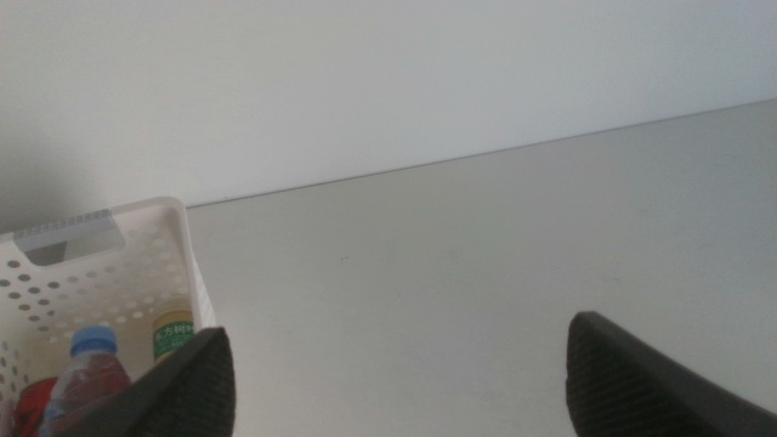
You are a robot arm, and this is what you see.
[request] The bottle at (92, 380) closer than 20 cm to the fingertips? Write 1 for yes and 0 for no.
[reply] 0
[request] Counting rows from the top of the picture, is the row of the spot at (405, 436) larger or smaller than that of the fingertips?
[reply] larger
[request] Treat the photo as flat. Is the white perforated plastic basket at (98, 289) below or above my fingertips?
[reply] above
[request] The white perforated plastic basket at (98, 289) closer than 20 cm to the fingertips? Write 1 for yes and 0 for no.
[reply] 0
